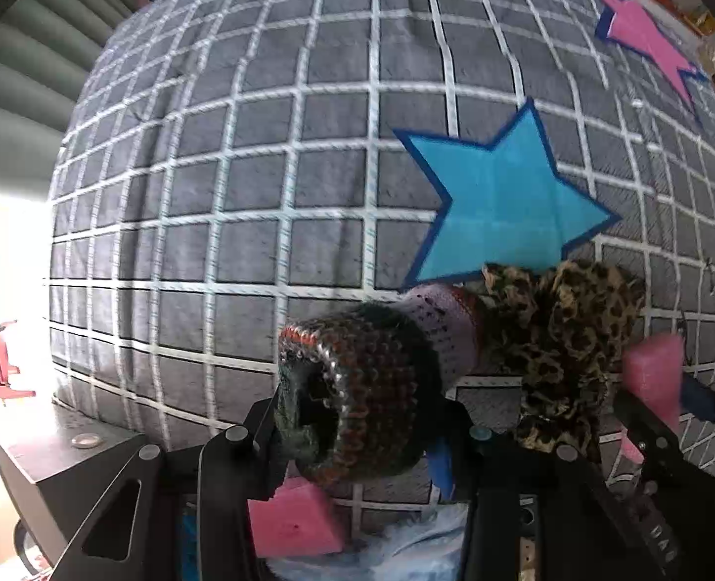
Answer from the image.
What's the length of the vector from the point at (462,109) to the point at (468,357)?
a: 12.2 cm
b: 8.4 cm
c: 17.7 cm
a
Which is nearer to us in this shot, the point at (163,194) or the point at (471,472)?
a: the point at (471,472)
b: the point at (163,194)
a
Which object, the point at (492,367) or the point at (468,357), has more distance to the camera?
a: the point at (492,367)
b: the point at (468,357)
a
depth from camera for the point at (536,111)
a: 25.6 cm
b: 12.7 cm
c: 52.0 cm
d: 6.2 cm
b
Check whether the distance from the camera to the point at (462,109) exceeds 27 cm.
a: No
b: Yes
a
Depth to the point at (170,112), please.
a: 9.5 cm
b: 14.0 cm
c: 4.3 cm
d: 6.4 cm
b
